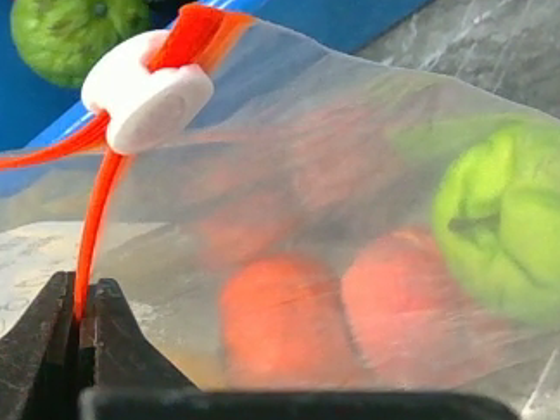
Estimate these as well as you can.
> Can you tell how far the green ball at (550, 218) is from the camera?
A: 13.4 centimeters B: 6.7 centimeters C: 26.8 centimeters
C
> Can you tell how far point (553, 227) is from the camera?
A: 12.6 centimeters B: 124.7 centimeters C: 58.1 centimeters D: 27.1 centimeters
D
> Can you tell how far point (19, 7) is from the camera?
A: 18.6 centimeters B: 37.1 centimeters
B
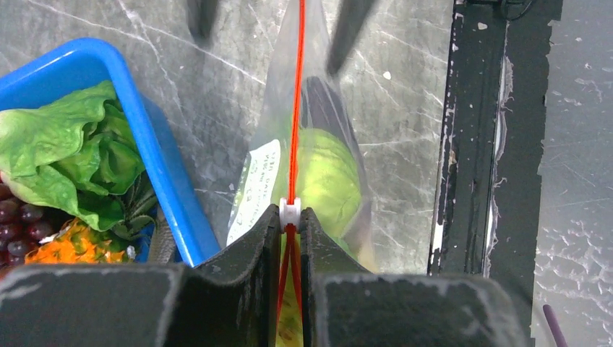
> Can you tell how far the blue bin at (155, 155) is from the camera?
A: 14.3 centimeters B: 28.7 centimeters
B
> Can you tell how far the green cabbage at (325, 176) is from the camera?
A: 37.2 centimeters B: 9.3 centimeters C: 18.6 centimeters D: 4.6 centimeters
C
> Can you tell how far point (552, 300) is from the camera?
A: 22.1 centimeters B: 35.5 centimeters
B
